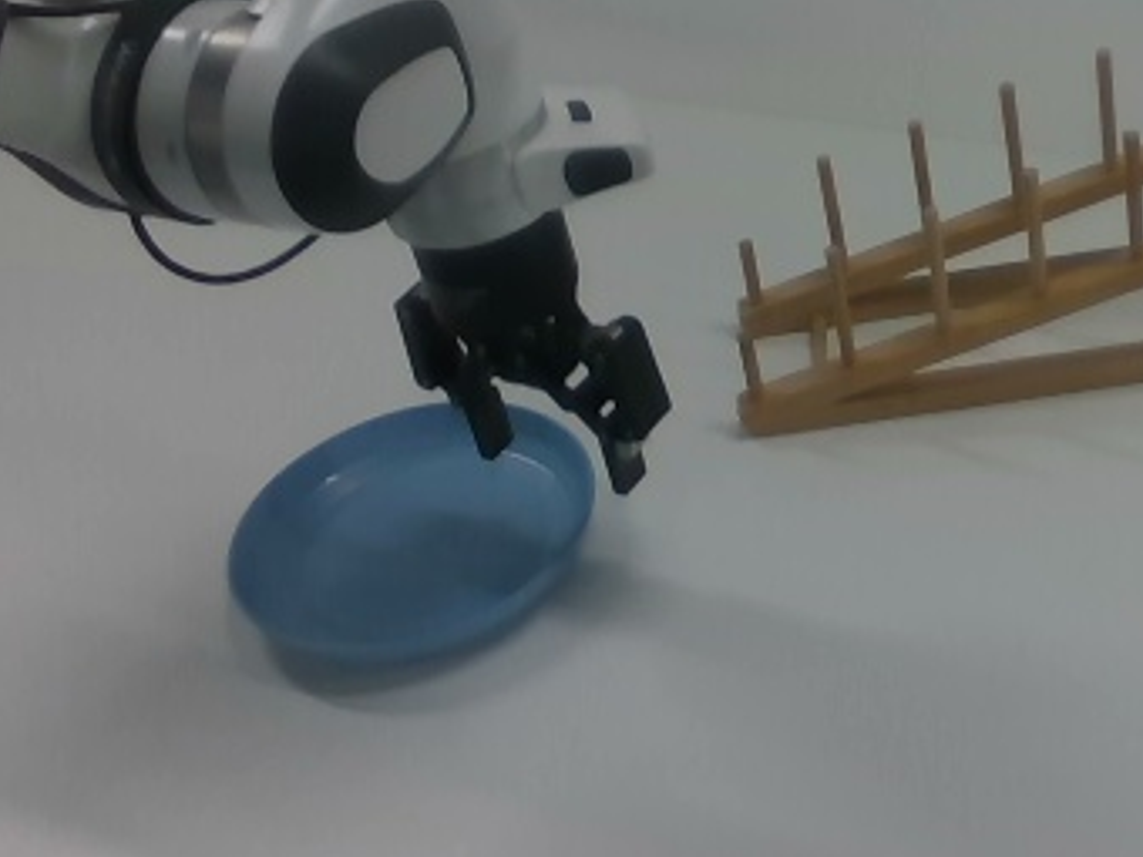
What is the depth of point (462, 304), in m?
0.973
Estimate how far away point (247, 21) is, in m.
0.838
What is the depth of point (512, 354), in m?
1.006
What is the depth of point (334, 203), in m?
0.833
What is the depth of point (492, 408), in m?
1.084
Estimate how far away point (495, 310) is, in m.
0.973
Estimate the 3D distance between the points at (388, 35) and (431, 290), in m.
0.176
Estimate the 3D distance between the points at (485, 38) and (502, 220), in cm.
8.9
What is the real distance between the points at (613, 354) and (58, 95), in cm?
27.9
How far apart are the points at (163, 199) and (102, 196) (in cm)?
4.0
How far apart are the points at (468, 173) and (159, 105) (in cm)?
14.4
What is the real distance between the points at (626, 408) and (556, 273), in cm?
7.5
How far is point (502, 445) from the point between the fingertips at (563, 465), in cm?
4.2
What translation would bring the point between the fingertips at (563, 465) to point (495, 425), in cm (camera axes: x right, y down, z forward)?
-3.8, -2.0, 1.4
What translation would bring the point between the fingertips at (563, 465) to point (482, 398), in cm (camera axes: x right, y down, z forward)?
-4.3, -3.5, 0.2
